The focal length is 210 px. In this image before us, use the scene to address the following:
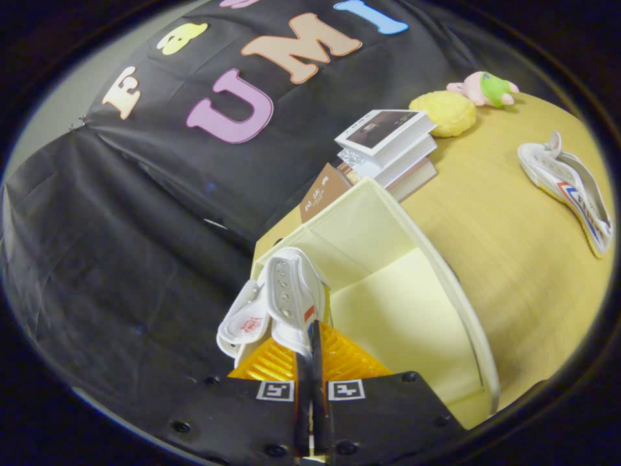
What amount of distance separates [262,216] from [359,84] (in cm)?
80.4

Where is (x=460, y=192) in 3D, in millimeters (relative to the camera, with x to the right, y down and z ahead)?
(259, -84, 295)

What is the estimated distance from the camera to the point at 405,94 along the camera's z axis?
594 mm

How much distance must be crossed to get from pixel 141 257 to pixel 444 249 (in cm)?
87.9

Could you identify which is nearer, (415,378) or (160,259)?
(415,378)

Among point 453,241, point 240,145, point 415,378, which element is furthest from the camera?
point 240,145

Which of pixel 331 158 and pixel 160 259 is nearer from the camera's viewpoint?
pixel 160 259

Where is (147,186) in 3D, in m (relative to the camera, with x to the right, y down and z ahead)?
(-0.739, -0.250, 0.731)

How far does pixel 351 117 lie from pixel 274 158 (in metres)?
0.36

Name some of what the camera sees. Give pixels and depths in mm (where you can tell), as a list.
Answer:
- desk (507, 259)
- open storage box (409, 305): 235 mm

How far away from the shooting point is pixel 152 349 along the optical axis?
1.435 ft

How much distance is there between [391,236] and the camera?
257mm

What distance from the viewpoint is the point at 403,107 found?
2.097ft

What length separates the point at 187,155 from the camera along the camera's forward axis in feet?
2.54

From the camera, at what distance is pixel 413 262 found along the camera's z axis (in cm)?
26.9

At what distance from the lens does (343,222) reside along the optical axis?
238 mm

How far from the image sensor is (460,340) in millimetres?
159

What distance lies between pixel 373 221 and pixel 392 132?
0.828ft
